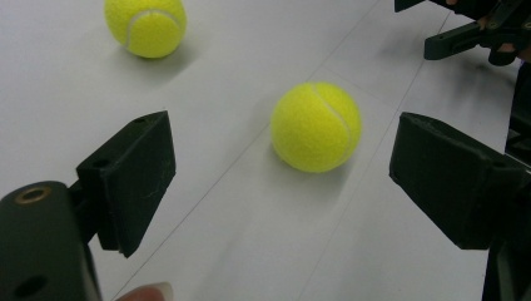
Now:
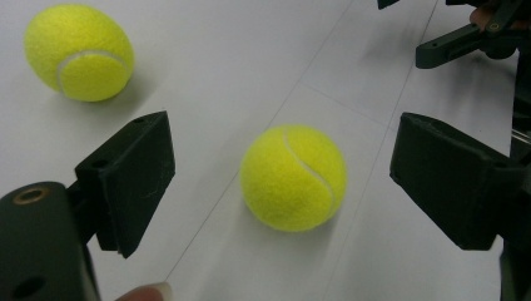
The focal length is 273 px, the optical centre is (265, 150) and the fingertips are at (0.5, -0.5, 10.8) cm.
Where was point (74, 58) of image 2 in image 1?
[145, 14]
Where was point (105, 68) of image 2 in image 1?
[166, 27]
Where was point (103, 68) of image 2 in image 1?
[164, 26]
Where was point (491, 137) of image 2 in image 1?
[489, 133]
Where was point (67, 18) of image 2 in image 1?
out of view
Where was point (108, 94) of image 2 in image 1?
[163, 52]
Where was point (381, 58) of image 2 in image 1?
[394, 55]
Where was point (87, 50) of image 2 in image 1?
[155, 9]
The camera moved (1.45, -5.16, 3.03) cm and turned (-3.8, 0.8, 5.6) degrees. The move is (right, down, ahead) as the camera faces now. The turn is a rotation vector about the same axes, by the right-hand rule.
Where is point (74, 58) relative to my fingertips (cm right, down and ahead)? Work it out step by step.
Match in image 1: (145, 14)
Lens distortion: small
Corrected for the turn = (145, 14) rotated by (3.8, -0.8, -5.6) degrees = (122, 3)
Parallax in y = 3 − 58 = -55 px
Pixels from centre = 3 − 150 = -147 px
Depth = (focal length × move down − pixels from centre × move ahead) / parallax = (273 × (-5.16) − (-147) × 3.03) / (-55) = (-1408.68 − (-445.41)) / (-55) = -963.27 / (-55) = 17.5 cm
Right of the camera ≈ -12.4 cm
Down from the camera ≈ -6.0 cm
Offset = (right, down, depth) − fingertips = (-12.4, -6.0, 17.5) − (0.5, -0.5, 10.8) = (-12.9, -5.5, 6.7) cm
Would the fingertips close on that exact spot? no
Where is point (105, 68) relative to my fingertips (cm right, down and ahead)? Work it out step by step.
Match in image 1: (166, 27)
Lens distortion: small
Corrected for the turn = (166, 27) rotated by (3.8, -0.8, -5.6) degrees = (146, 15)
Parallax in y = 15 − 68 = -53 px
Pixels from centre = 15 − 150 = -135 px
Depth = (focal length × move down − pixels from centre × move ahead) / parallax = (273 × (-5.16) − (-135) × 3.03) / (-53) = (-1408.68 − (-409.05)) / (-53) = -999.63 / (-53) = 18.9 cm
Right of the camera = (x − centre x) × depth / focal length = (105 − 265) × 18.9 / 273 = -11.1 cm
Down from the camera = (y − centre y) × depth / focal length = (68 − 150) × 18.9 / 273 = -5.7 cm
Offset = (right, down, depth) − fingertips = (-11.1, -5.7, 18.9) − (0.5, -0.5, 10.8) = (-11.6, -5.2, 8.1) cm
Would the fingertips close on that exact spot? no
